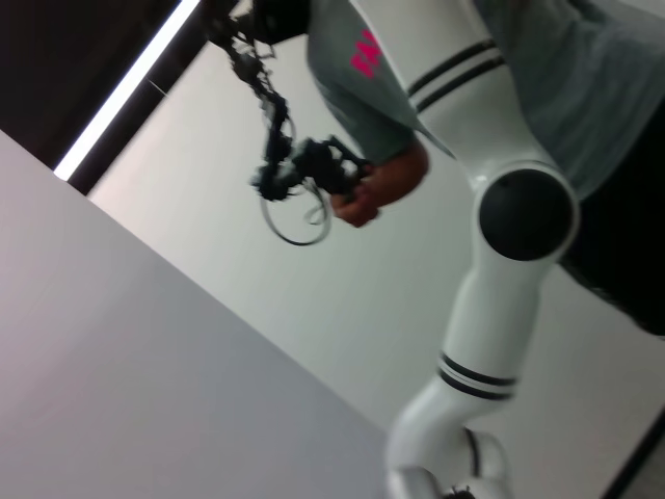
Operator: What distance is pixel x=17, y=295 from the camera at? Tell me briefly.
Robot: Pixel x=17, y=295 has a depth from the camera of 87 centimetres.
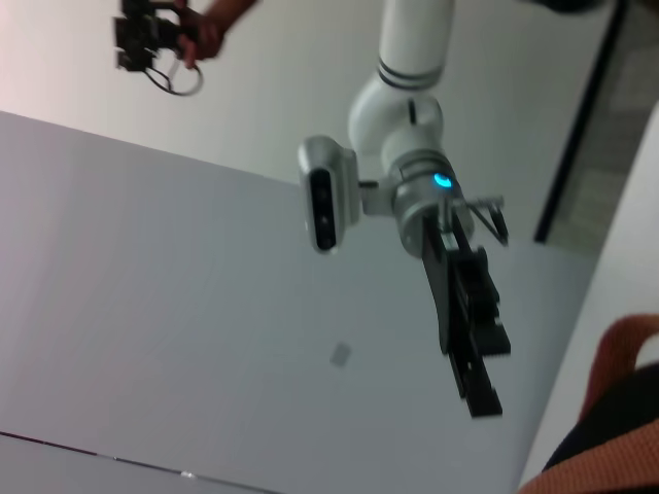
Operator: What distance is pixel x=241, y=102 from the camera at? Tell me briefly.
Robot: Pixel x=241, y=102 has a depth from the camera of 266 centimetres.
